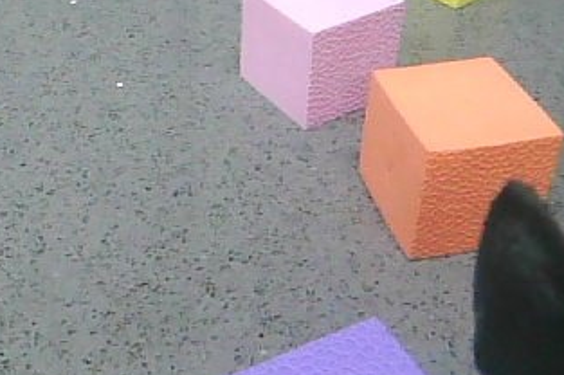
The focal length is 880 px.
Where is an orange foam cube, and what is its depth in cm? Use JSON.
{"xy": [454, 128], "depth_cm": 36.1}
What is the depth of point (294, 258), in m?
0.383
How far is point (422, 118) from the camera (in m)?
0.366
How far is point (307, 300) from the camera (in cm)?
36.4
